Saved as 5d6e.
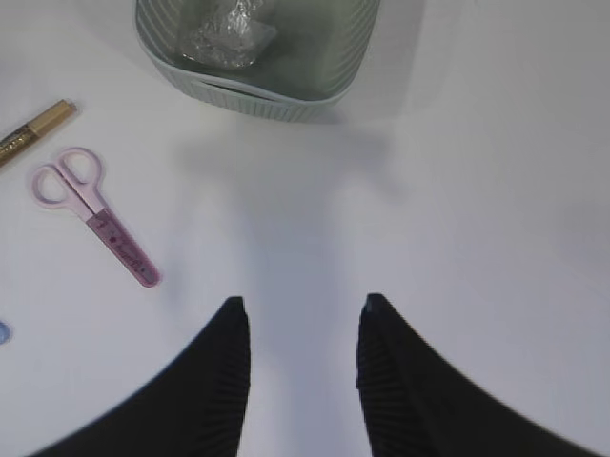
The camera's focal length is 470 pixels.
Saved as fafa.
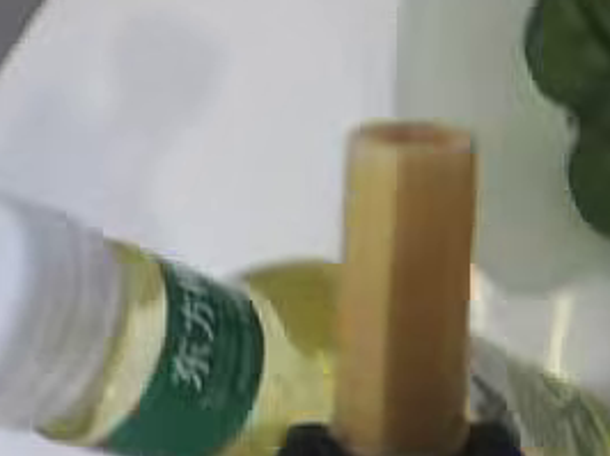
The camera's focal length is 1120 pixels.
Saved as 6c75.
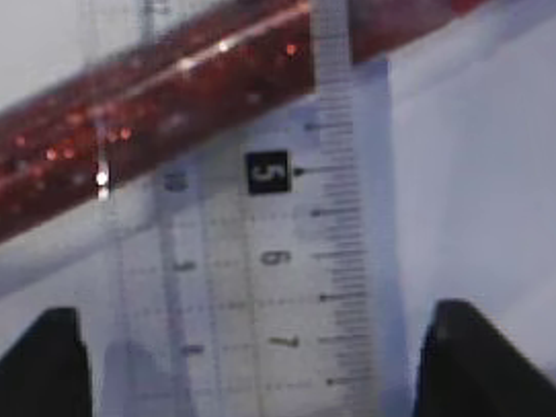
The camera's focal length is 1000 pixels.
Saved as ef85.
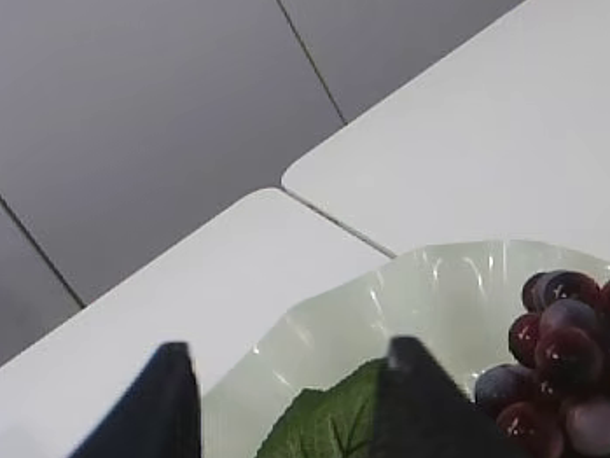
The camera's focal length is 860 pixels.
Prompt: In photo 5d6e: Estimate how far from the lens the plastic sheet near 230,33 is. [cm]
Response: approximately 35.7 centimetres

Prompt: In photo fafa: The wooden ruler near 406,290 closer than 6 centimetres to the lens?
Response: no

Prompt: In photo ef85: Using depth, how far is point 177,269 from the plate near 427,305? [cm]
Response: approximately 31.6 centimetres

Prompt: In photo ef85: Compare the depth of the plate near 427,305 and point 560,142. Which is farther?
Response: point 560,142

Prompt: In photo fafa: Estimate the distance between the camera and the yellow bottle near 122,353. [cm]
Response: approximately 20.9 centimetres

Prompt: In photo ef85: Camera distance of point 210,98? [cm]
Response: approximately 110.6 centimetres

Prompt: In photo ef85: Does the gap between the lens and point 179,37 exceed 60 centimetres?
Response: yes

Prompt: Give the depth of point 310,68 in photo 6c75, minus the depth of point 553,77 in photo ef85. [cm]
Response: -52.1 centimetres

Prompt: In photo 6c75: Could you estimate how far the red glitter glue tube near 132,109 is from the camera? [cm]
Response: approximately 12.0 centimetres

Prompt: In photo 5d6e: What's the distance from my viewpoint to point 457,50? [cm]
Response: approximately 42.0 centimetres

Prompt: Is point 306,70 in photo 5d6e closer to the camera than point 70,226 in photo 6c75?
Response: no

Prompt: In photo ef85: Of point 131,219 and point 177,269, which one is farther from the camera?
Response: point 131,219

